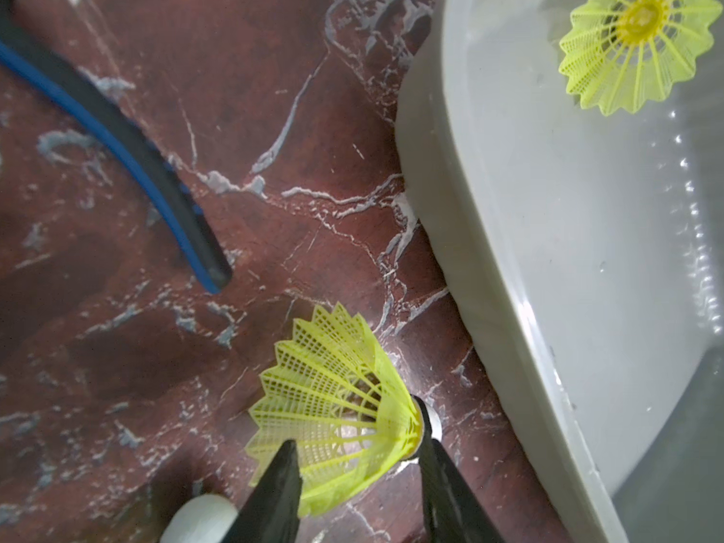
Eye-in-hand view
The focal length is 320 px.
Question: From the camera, how far is pixel <569, 183>? Roughly is fine.
Answer: 20 cm

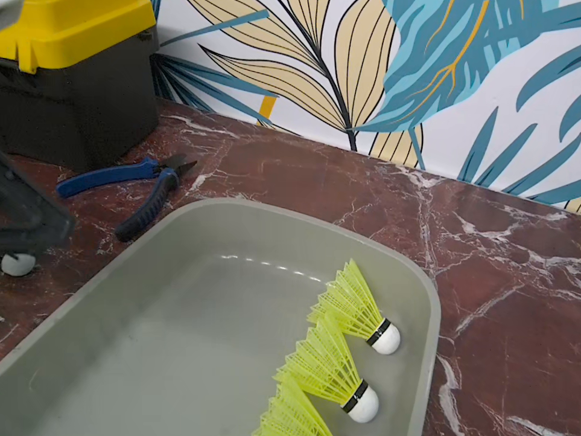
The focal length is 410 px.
Question: From the camera, how far is pixel <171, 83>? Roughly is fine.
Answer: 72 cm

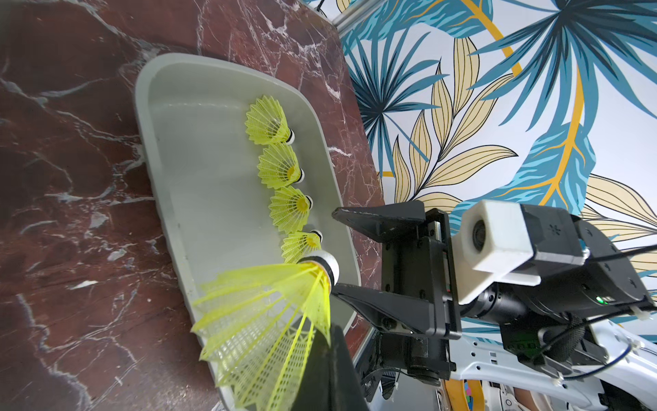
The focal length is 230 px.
Question: From the camera, how far is pixel <239, 149>? Roughly is fine.
Answer: 32 cm

